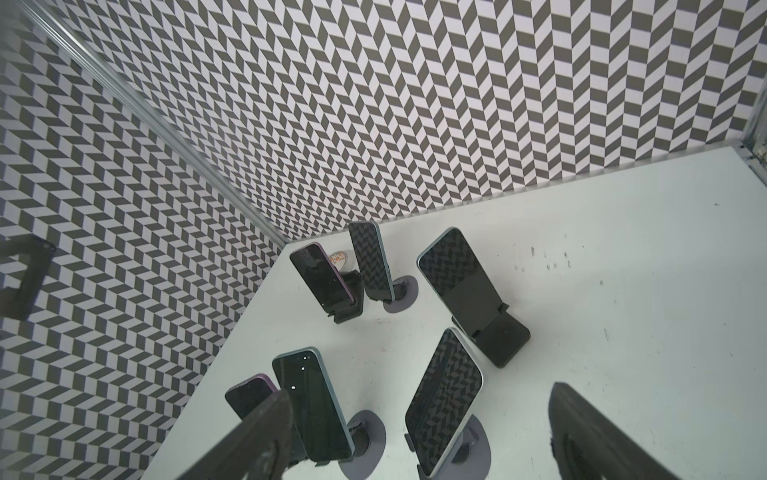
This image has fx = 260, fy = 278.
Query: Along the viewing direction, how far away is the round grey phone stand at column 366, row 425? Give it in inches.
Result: About 16.2 in.
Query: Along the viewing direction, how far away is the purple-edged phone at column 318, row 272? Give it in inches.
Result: About 20.7 in.
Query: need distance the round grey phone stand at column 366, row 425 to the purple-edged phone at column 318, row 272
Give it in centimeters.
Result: About 26.5 cm.
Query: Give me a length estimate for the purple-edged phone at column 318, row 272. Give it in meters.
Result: About 0.148 m.
